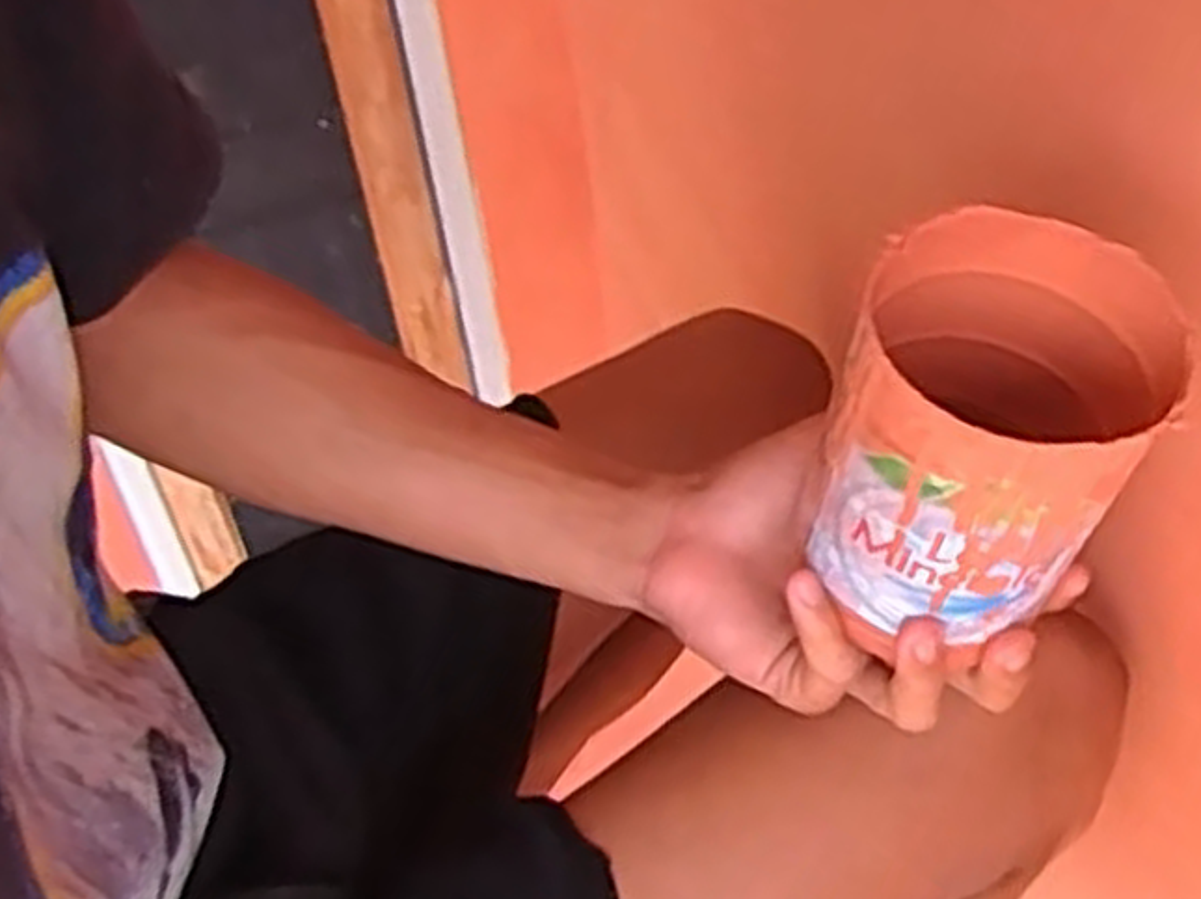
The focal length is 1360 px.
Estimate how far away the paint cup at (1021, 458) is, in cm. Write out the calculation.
Opposite edges: (975, 205), (975, 647)
Real size: about 12.9 cm
Size in the image = 647 - 205 = 442 px
Distance from the camera = focal length * real size / size in the image = 1360 * 12.9 / 442 = 39.7 cm
